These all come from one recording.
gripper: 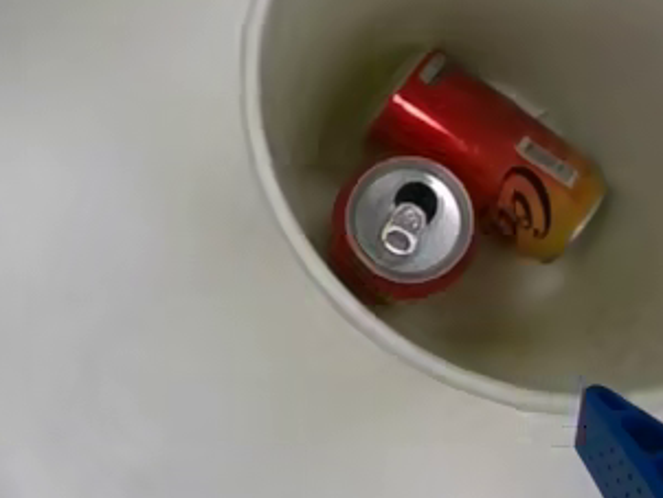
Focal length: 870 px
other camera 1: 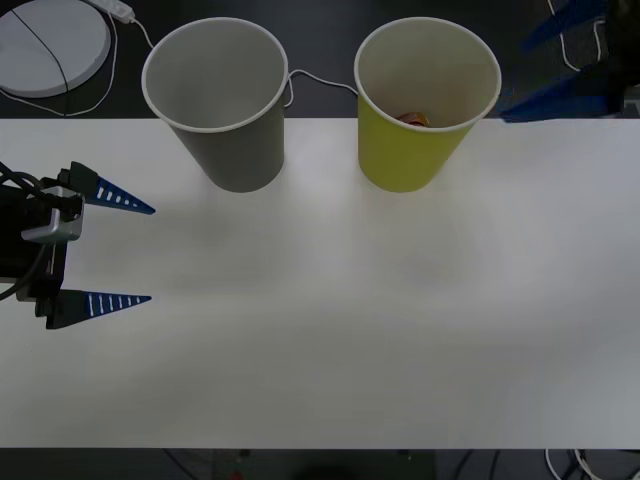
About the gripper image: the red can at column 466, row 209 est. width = 6.0 centimetres
